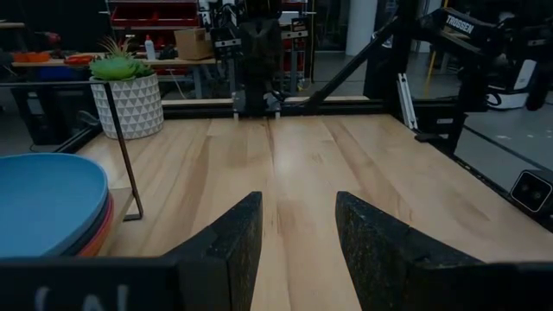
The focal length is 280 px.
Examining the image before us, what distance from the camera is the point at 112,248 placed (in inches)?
13.15

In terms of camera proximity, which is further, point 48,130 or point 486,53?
point 48,130

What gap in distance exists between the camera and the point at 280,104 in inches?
30.11

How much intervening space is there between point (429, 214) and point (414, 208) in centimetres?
2.0

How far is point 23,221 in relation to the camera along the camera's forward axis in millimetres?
270

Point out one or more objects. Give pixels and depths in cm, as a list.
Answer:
- thin black divider (126, 155): 34.3 cm

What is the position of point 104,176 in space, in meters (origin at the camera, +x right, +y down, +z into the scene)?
(-0.174, 0.018, 0.278)

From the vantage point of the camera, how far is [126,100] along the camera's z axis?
23.01 inches

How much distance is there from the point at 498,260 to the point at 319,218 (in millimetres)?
213

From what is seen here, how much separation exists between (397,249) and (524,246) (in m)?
0.404

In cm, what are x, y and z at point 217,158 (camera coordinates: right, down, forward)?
(-11.8, 0.0, 54.2)

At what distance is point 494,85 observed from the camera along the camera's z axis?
75.1cm

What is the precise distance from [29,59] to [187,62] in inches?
61.18

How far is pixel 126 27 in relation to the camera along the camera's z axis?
3603 mm

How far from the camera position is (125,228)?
14.37 inches

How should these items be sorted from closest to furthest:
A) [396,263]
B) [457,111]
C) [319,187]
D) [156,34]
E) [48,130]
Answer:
[396,263] < [319,187] < [457,111] < [48,130] < [156,34]

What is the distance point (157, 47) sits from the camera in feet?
10.296

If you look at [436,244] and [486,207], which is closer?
[436,244]
